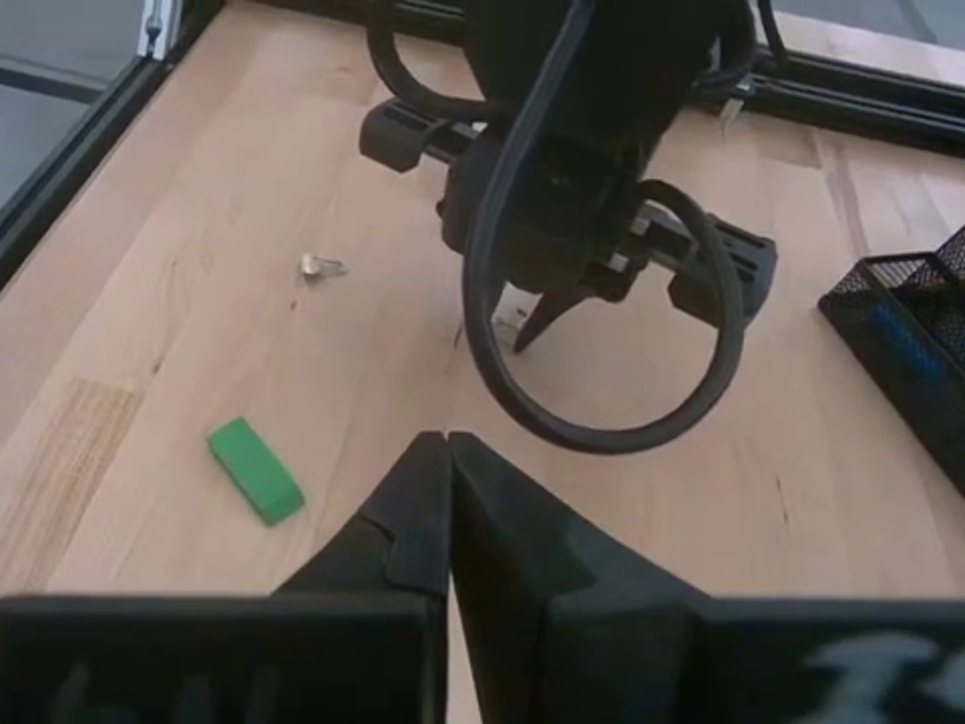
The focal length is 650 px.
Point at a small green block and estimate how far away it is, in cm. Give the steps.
Pixel: (262, 479)
Edge pixels: (223, 427), (288, 514)
Size in pixels = sqrt((288 - 223)^2 + (514 - 427)^2) = 109 px
Real size ≈ 4.9 cm
Distance from the camera = focal length * real size / size in pixels = 650 * 4.9 / 109 = 29.2 cm
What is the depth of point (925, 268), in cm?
36.9
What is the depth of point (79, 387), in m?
0.30
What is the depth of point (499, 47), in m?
0.18
